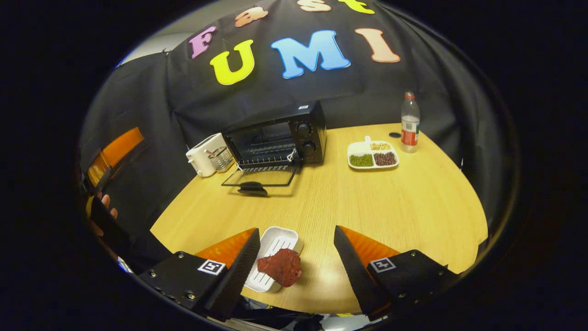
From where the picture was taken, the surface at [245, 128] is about 42.9 centimetres away.
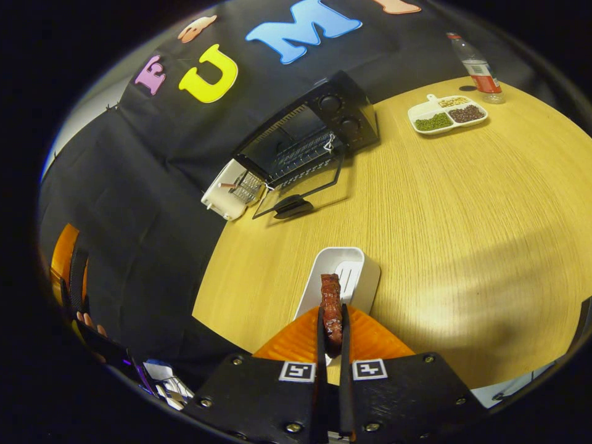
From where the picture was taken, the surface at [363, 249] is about 24.5 centimetres away.
